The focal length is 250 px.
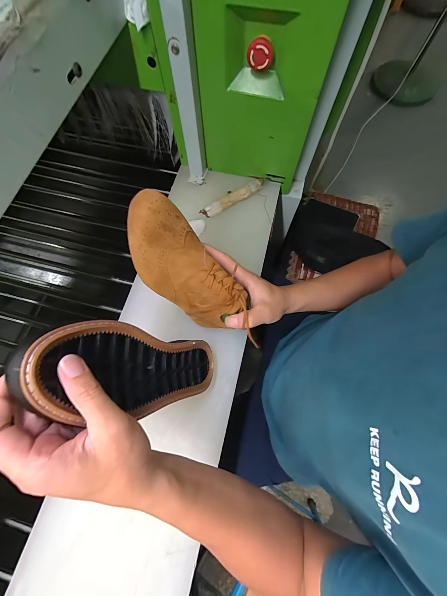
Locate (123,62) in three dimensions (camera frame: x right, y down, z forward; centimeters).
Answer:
(-17.0, -40.1, 42.3)

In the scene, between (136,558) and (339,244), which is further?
(339,244)

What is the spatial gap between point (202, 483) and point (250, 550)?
0.080 m

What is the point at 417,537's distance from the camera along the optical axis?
7.50 inches

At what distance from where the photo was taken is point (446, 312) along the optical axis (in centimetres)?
21.7

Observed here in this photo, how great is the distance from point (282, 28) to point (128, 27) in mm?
221

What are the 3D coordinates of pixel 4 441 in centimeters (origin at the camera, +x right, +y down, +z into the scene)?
(-15.3, 10.0, 17.3)

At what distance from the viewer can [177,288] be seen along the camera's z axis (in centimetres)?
32.4

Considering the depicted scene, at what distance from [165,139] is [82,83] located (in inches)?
11.15

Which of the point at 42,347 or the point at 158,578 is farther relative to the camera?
the point at 158,578

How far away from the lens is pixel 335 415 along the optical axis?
30.3 cm

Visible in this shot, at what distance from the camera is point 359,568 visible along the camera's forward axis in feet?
0.733

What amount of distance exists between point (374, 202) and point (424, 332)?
1503 millimetres

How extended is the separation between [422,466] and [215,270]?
10.53 inches

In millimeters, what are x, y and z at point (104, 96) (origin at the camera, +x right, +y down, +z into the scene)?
(-234, -397, 489)

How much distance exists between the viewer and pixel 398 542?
0.206 metres

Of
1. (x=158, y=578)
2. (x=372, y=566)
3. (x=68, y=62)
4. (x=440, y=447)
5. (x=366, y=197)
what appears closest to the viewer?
(x=440, y=447)

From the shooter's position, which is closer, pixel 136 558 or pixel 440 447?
pixel 440 447

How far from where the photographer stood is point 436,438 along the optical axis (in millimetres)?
194

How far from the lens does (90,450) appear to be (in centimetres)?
19.4

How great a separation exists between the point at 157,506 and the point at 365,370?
244 millimetres

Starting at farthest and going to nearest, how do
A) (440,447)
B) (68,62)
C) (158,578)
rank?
(158,578)
(68,62)
(440,447)

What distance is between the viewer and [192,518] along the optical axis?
23.5 cm
